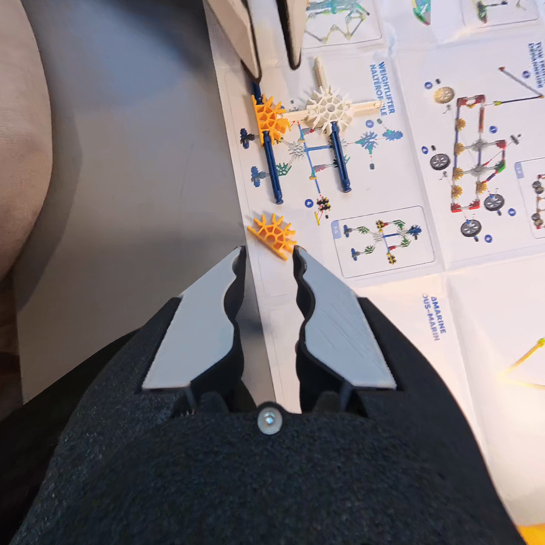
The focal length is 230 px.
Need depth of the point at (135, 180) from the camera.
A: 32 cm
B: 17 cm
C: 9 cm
B
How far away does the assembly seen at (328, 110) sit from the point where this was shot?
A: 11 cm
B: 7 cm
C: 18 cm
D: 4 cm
C
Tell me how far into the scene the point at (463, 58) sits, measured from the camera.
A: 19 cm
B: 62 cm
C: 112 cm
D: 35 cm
A
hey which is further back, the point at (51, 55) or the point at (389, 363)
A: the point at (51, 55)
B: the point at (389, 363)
A
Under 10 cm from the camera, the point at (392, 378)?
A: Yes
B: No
A
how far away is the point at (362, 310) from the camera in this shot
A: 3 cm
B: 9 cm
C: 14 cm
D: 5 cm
B
